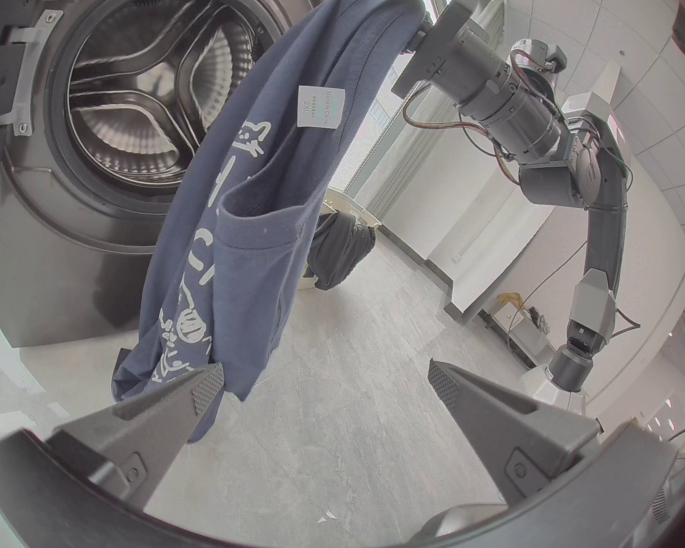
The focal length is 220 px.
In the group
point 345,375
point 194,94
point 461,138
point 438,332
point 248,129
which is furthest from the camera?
point 461,138

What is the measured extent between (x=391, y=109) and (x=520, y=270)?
2.096 m

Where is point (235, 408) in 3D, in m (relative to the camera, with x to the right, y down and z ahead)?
(-0.221, 0.294, 0.398)

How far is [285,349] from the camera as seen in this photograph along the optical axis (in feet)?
1.987

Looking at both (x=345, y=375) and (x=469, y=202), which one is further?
(x=469, y=202)

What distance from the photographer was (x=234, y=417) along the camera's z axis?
0.382m

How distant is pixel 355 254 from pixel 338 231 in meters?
0.182

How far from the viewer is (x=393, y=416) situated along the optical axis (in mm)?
636

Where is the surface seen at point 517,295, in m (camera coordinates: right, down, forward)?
(1.919, 0.267, 2.068)

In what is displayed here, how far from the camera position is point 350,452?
1.530 ft

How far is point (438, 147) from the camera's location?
208.1 cm

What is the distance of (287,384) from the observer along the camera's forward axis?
20.51 inches

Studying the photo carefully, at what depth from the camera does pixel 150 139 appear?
338mm

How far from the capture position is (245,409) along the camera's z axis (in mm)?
411

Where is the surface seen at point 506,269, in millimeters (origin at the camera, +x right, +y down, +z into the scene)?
(1326, -12, 1557)

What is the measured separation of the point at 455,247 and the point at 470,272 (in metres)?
0.329

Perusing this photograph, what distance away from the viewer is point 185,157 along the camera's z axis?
44.0 centimetres

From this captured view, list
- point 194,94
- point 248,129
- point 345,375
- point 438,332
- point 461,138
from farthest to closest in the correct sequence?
point 461,138 → point 438,332 → point 345,375 → point 194,94 → point 248,129

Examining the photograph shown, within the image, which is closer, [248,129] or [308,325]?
[248,129]

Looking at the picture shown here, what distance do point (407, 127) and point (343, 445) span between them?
6.898ft

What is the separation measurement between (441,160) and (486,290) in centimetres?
143.6

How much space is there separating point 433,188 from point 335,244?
6.658ft
